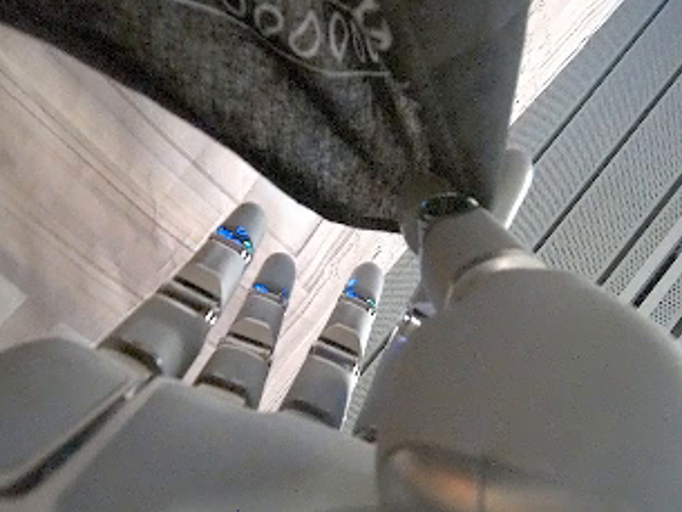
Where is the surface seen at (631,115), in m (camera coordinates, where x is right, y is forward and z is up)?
(0.841, 1.440, 0.371)

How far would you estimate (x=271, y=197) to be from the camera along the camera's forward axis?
0.45 meters

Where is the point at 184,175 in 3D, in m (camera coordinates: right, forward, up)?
(-0.121, 0.398, 0.056)

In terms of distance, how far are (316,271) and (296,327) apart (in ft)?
0.20

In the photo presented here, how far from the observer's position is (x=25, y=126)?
0.36 metres

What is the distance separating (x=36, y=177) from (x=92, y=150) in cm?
4.4

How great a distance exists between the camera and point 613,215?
1.29 metres

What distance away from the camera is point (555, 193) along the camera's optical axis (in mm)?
1435

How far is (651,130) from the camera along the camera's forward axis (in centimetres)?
137.7

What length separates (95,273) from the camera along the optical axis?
1.340ft

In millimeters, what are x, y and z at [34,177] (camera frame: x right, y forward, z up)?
(-222, 375, 51)

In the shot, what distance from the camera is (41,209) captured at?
1.259 feet

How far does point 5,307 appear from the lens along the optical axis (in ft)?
1.34

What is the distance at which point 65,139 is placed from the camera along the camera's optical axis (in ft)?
1.22

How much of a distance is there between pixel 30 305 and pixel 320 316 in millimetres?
272

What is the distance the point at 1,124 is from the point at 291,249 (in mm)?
239
